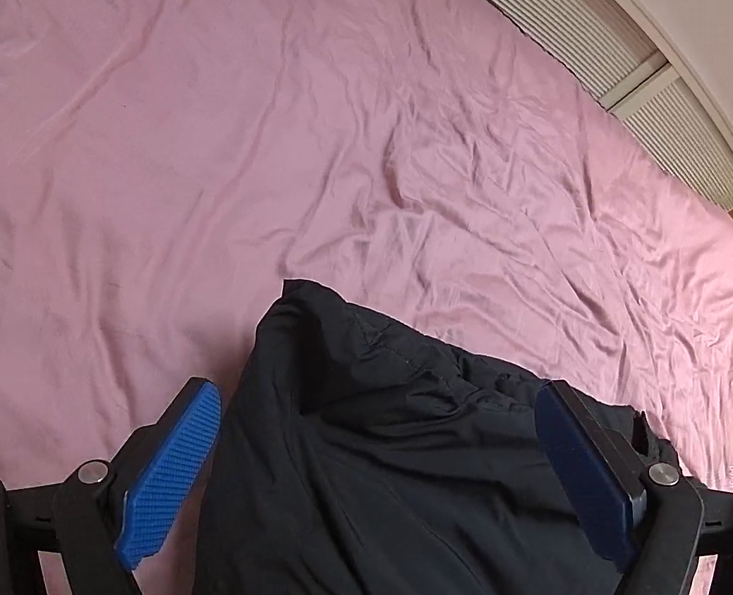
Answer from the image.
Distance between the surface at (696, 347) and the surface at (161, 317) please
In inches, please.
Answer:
roughly 38.7 inches
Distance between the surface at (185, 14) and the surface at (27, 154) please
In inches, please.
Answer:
roughly 9.9 inches
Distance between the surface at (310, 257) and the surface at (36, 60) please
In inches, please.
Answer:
roughly 12.5 inches
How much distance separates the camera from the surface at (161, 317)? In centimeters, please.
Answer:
roughly 27.1 centimeters
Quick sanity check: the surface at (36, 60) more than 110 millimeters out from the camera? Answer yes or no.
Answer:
yes
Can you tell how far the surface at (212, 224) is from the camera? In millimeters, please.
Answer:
roughly 317 millimeters
